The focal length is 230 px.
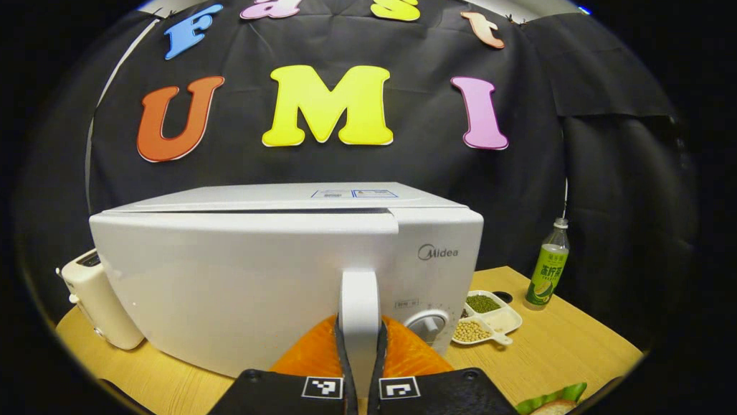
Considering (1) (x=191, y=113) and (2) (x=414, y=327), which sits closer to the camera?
(2) (x=414, y=327)

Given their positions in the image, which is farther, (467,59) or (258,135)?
(467,59)

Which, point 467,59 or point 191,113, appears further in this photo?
point 467,59

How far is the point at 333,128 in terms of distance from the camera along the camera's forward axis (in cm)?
54.0

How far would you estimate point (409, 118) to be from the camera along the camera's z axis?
1.888 ft

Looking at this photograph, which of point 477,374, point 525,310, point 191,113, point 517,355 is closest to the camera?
point 477,374

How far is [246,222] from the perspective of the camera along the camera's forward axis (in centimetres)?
12.4

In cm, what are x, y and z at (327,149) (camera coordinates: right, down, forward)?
(-9.9, -16.2, 54.3)

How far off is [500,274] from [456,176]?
327 mm

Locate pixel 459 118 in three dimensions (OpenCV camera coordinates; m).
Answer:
(0.271, -0.303, 0.599)

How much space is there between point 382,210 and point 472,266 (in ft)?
0.263

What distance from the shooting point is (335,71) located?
519mm

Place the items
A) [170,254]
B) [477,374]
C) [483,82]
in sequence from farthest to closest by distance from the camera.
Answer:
[483,82] → [170,254] → [477,374]

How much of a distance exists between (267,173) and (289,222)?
44.8cm

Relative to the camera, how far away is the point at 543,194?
61.7 centimetres

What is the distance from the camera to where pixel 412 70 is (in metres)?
0.561

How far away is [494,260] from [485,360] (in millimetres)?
491

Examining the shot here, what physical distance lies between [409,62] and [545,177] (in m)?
0.610

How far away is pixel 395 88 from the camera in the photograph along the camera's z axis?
558 millimetres

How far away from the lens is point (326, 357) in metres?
0.085

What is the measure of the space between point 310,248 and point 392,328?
0.231 feet

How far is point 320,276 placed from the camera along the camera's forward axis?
0.130 meters

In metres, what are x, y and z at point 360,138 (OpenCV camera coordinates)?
(-0.019, -0.199, 0.554)
